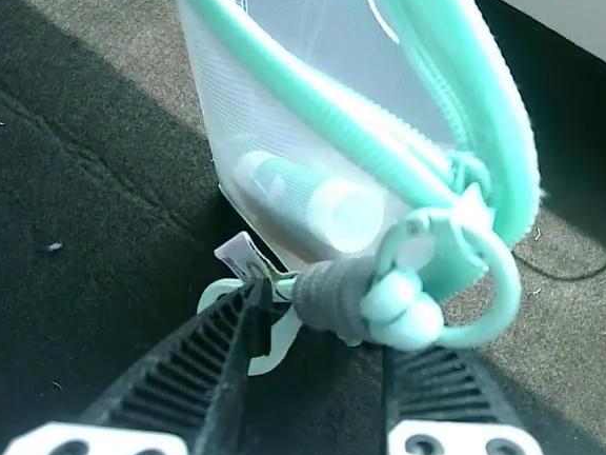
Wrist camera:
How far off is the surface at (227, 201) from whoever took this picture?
26.7 centimetres.
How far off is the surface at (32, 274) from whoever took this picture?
24.6 centimetres.
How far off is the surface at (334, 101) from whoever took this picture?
9.2 centimetres.
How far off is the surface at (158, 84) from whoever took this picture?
29.1 centimetres.
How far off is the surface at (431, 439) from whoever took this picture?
7.8 centimetres.
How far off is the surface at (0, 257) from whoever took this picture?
24.6 centimetres.
